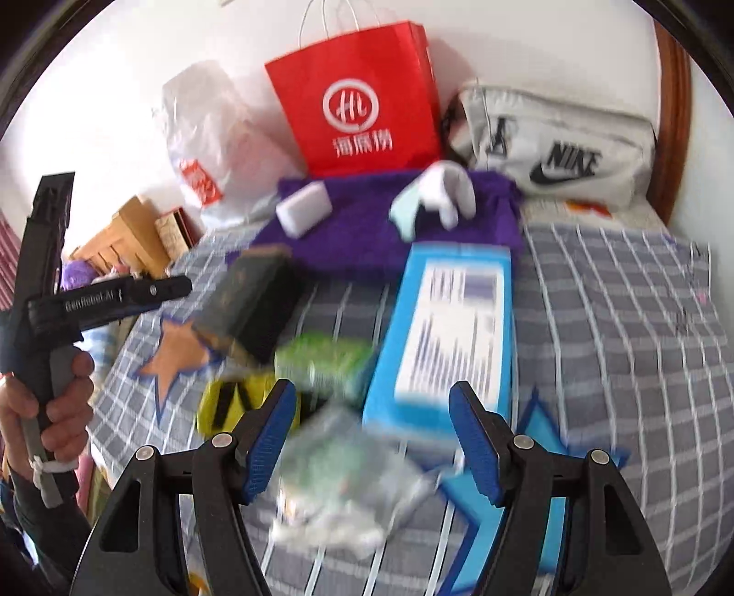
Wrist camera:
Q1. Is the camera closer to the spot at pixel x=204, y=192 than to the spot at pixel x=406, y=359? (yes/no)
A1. no

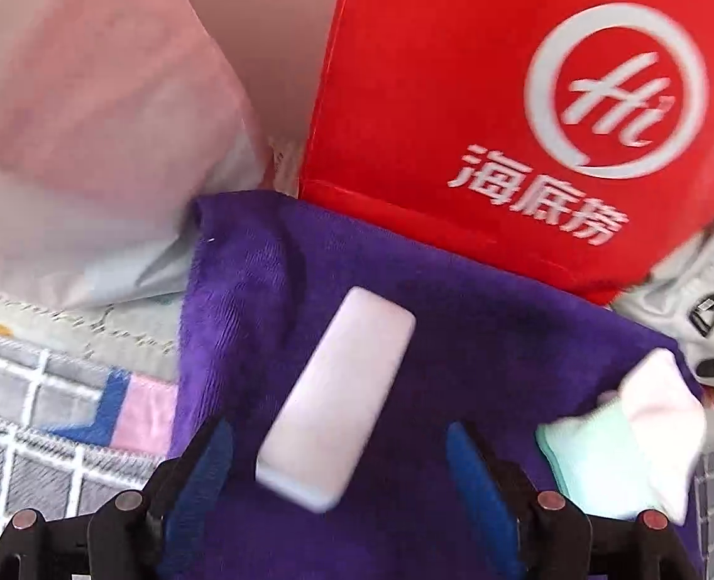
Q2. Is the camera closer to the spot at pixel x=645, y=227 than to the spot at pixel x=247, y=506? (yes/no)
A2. no

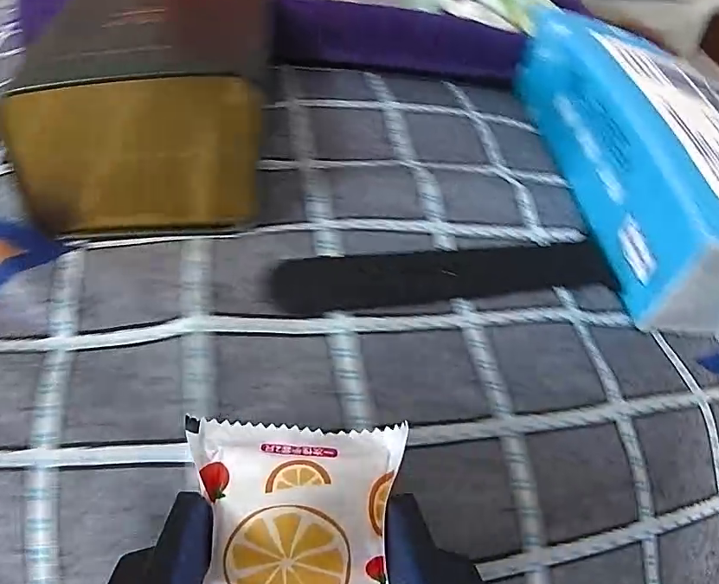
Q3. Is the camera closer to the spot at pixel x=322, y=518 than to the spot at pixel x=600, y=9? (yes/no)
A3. yes

